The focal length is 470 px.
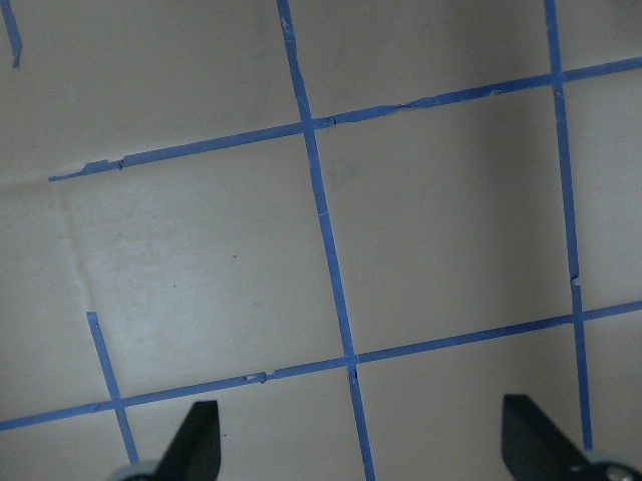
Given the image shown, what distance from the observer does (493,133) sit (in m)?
0.443

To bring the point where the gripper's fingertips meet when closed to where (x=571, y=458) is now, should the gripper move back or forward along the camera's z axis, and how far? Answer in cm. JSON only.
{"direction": "back", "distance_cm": 5.0}

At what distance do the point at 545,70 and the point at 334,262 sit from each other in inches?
10.52

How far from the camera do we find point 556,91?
0.437 meters

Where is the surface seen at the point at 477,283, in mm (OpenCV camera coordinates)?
(156, 43, 471)

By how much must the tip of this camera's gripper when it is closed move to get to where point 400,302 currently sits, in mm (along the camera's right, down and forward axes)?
(67, 5, 313)

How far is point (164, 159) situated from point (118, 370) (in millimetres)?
221

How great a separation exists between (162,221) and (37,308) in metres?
0.155

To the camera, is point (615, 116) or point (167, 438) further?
point (167, 438)

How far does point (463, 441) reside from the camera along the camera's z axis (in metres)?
0.504

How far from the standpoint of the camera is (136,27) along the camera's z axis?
41.8 centimetres

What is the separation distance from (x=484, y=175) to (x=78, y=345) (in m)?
0.438

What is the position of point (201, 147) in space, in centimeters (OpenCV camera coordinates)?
(-11.5, -8.7, 43.9)

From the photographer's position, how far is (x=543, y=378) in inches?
19.39

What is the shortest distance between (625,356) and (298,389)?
0.346m

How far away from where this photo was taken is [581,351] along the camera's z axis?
487 millimetres

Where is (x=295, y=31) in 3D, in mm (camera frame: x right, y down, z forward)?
(-25, -189, 422)

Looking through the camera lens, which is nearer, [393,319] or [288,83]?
[288,83]

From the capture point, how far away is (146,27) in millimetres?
419

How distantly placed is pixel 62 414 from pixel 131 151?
0.285m

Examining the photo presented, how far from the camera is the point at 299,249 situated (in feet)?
1.509

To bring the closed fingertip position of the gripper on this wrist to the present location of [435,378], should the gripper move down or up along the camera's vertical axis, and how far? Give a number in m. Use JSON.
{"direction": "down", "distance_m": 0.087}

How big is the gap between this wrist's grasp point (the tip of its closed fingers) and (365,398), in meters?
0.350

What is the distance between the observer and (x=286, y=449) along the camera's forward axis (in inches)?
19.70

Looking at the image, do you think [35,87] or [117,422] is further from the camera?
[117,422]
